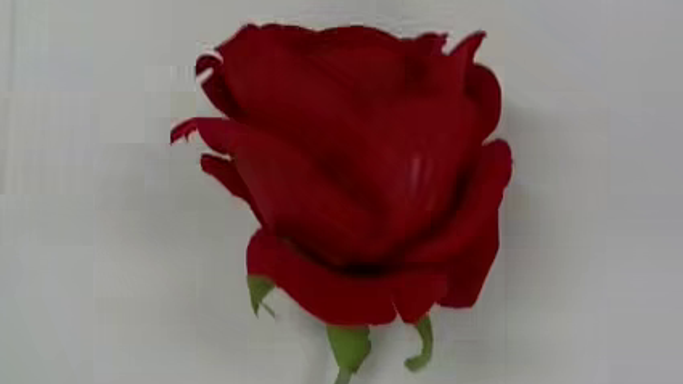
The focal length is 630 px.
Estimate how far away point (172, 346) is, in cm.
20.1
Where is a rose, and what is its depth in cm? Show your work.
Position in the image: (355, 174)
Opposite edges: (338, 325), (344, 27)
Apparent size = √((344 - 338)² + (325 - 27)²) = 298 px
Actual size ≈ 6.6 cm
Distance from the camera = focal length · actual size / apparent size = 630 · 6.6 / 298 = 14.0 cm
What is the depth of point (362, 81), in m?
0.135
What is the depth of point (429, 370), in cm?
19.3
